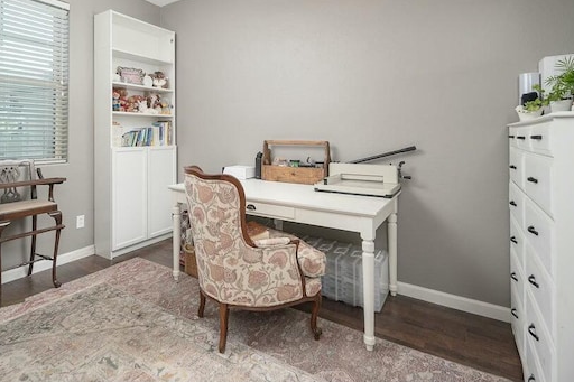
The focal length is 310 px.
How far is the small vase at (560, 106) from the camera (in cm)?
133.3
